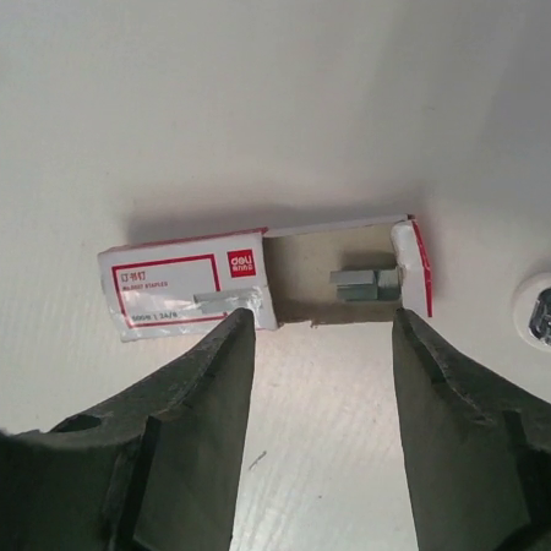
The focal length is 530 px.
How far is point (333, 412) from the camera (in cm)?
21.7
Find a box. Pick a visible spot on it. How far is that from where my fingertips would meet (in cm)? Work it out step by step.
Where the fingertips would meet: at (322, 318), depth: about 14.9 cm
Box: at (326, 274), depth: about 20.2 cm
Forward = object depth - fingertip depth = 20.2 - 14.9 = 5.3 cm
Right of the fingertips: about 0.1 cm
Down from the fingertips: about -1.0 cm
Distance = sqrt(forward^2 + right^2 + down^2) = sqrt(5.3^2 + 0.1^2 + (-1.0)^2) = 5.4 cm
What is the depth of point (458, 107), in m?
0.179
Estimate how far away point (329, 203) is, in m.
0.197
